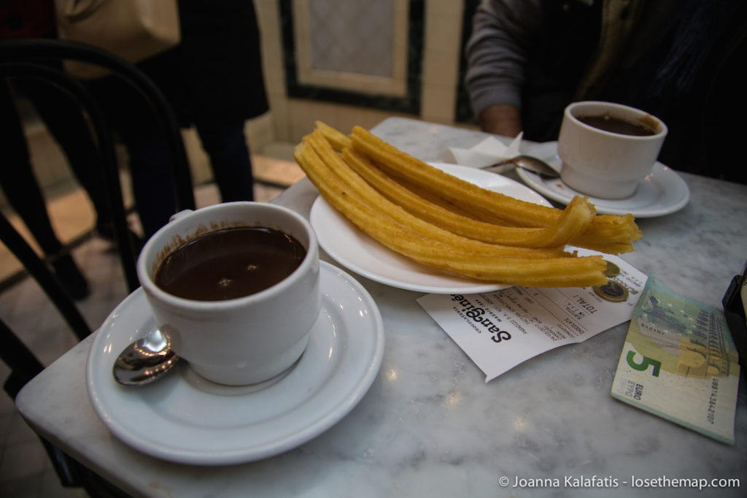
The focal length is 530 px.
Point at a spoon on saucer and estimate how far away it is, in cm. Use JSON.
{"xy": [529, 165], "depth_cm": 48.5}
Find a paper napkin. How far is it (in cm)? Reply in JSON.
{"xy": [483, 152], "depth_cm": 50.0}
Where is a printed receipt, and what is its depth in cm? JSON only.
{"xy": [534, 316], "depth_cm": 33.0}
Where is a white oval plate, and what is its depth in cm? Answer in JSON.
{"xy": [241, 410], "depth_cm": 25.8}
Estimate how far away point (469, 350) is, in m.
0.308
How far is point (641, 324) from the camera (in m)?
0.323
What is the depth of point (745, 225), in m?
0.433
